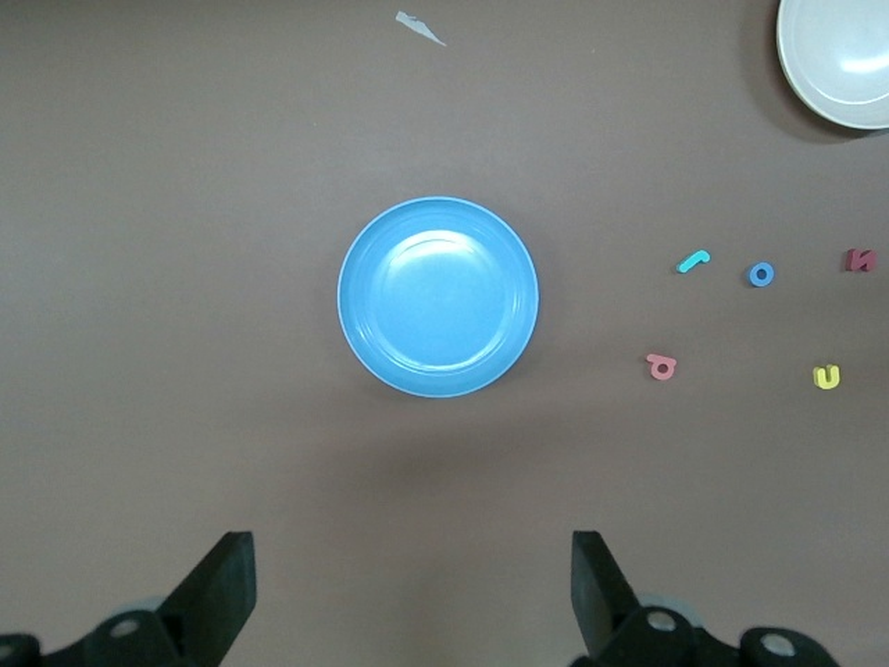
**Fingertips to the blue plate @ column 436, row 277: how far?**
400mm.

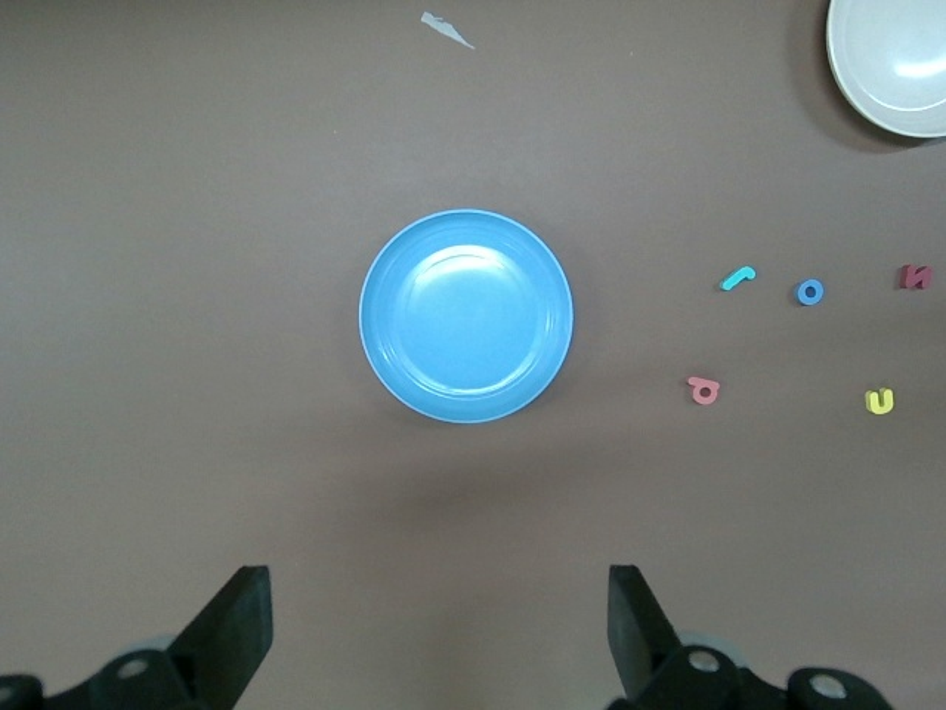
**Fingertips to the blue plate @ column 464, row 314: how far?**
397mm.

